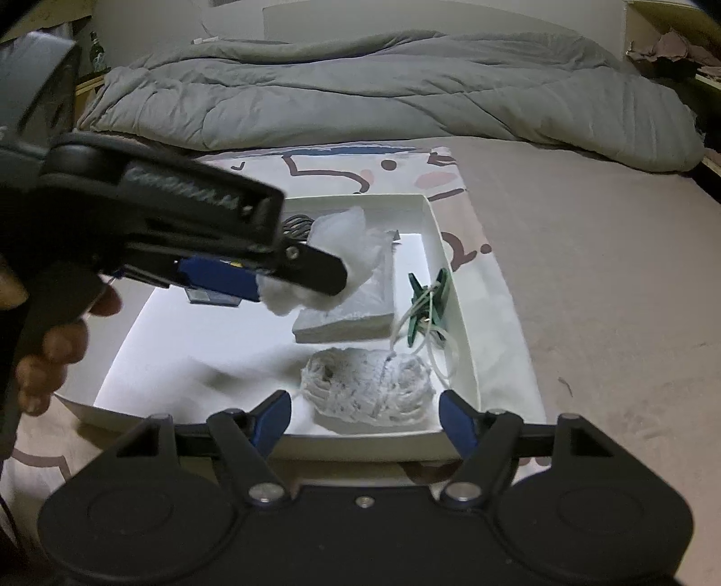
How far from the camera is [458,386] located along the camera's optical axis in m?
0.21

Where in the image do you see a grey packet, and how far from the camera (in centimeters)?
(356, 316), 25.3 centimeters

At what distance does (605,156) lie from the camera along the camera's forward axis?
2.069ft

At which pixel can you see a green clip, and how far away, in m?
[428,302], 0.261 m

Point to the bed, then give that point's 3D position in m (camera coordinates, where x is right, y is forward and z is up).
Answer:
(586,271), at (0.261, 0.338, 0.050)

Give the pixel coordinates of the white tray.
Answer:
(455, 289)

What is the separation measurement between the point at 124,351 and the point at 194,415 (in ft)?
0.41

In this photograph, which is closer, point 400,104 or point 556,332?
point 556,332

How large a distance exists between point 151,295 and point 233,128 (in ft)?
1.71

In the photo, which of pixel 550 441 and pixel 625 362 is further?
pixel 625 362

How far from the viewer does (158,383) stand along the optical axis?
0.791 ft

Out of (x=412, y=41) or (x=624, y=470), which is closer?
(x=624, y=470)

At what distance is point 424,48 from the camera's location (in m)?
0.75

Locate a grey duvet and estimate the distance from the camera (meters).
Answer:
(361,104), 0.629 meters

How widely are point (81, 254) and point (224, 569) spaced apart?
116mm

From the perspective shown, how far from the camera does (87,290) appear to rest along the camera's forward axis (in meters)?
0.10

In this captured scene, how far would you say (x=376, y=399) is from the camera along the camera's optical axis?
178mm

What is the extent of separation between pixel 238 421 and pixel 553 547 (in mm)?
88

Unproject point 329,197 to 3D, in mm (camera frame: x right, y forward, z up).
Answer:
(-43, 354, 128)

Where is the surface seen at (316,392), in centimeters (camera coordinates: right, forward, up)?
(-2.8, 17.9, -4.3)

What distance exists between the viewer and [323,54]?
2.537 feet

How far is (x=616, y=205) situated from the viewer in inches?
17.96
